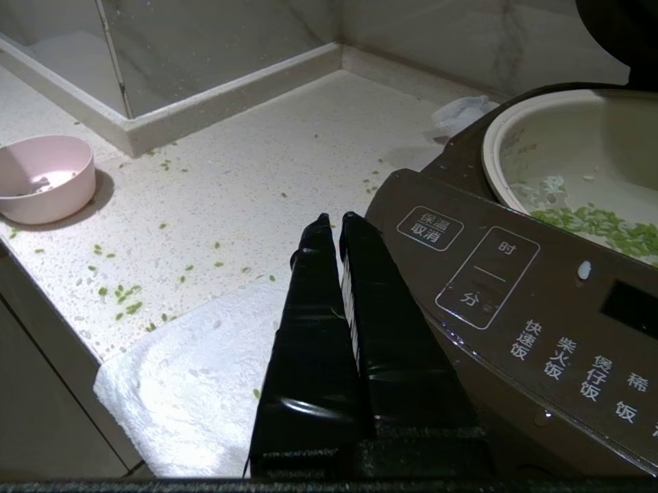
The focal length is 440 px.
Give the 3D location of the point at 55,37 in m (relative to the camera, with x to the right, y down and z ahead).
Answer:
(-0.345, -0.264, 0.537)

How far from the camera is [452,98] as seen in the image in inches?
24.14

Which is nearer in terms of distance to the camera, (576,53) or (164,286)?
(164,286)

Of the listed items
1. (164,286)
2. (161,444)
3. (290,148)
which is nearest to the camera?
(161,444)

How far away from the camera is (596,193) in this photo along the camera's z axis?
336mm

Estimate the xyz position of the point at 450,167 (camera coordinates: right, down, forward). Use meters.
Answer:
(0.064, -0.042, 0.237)

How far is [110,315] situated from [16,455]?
0.544m

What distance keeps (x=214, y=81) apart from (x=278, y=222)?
269mm

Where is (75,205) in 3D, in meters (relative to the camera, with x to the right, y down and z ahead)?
(-0.245, -0.039, 0.412)

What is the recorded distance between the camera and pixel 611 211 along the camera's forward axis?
0.334 metres

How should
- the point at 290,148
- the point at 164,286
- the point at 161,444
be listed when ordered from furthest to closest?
the point at 290,148, the point at 164,286, the point at 161,444

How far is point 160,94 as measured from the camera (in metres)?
0.520

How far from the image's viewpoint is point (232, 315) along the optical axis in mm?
336

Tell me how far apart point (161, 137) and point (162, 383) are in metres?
0.331

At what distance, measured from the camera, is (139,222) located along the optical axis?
409mm

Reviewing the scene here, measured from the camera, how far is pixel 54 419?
688 mm

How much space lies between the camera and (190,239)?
394 mm

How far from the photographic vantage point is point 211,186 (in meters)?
0.445

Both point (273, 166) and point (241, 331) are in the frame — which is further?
point (273, 166)

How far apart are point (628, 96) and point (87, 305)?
435mm

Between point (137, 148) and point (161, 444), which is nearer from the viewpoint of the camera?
point (161, 444)

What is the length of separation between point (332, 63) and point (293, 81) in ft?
0.269

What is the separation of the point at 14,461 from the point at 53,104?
56.3 centimetres
